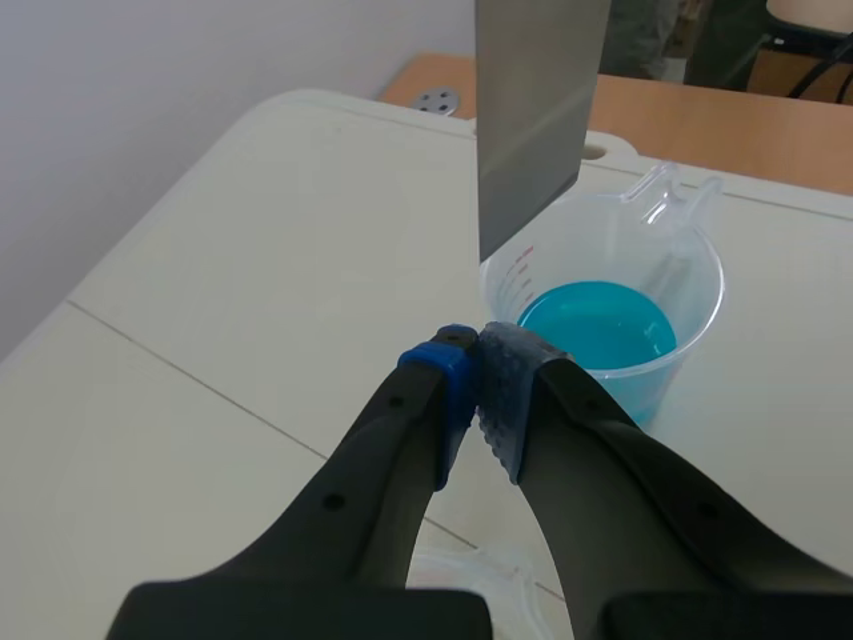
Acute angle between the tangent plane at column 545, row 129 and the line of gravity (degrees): 0
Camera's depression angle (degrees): 55
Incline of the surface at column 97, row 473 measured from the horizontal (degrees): 0
